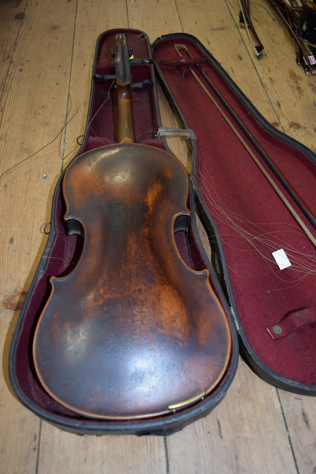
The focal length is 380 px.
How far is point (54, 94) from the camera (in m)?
1.080
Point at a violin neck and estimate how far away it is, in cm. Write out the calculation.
Pixel: (123, 91)
Edges: (120, 33), (127, 143)
Size in pixels = √((127 − 120)² + (143 − 33)²) = 110 px
Actual size ≈ 24.9 cm
Distance = focal length × actual size / size in pixels = 380 × 24.9 / 110 = 86.0 cm
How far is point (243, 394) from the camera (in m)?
0.684
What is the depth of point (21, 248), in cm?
82.3
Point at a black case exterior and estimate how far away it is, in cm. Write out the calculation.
Pixel: (131, 424)
Edges: (100, 35), (131, 433)
Size in pixels = √((131 − 100)² + (433 − 35)²) = 399 px
Actual size ≈ 58.4 cm
Distance = focal length × actual size / size in pixels = 380 × 58.4 / 399 = 55.6 cm
